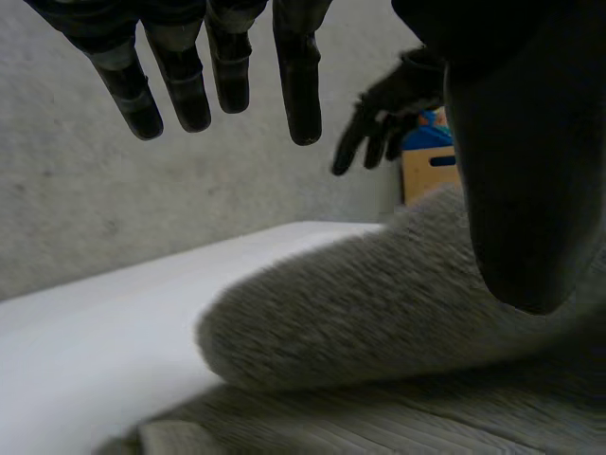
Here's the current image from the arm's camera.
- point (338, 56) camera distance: 101.8 cm.
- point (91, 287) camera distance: 53.1 cm.
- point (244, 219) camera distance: 81.8 cm.
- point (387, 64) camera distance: 122.1 cm.
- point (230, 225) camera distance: 79.0 cm.
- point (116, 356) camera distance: 30.4 cm.
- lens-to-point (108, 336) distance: 34.9 cm.
